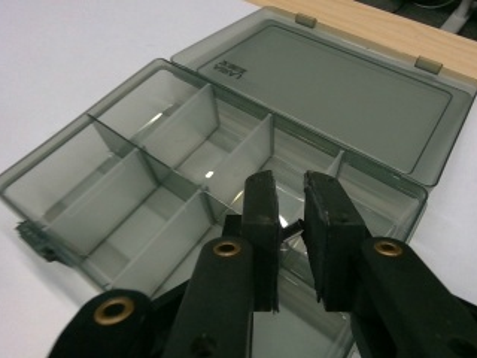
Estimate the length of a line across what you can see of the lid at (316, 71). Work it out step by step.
Physical span ~ 20.1 cm
Opposite edges: (224, 29), (457, 136)
Span in pixels = sqrt((457 - 224)**2 + (136 - 29)**2) = 256 px
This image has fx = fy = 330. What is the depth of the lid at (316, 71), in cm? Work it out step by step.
Distance from the camera = focal length * physical span / span in pixels = 330 * 20.1 / 256 = 25.9 cm
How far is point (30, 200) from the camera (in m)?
0.19
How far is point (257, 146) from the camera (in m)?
0.20
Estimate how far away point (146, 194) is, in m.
0.21
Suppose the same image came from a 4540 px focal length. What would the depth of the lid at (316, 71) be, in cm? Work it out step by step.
Distance from the camera = focal length * physical span / span in pixels = 4540 * 20.1 / 256 = 356.5 cm
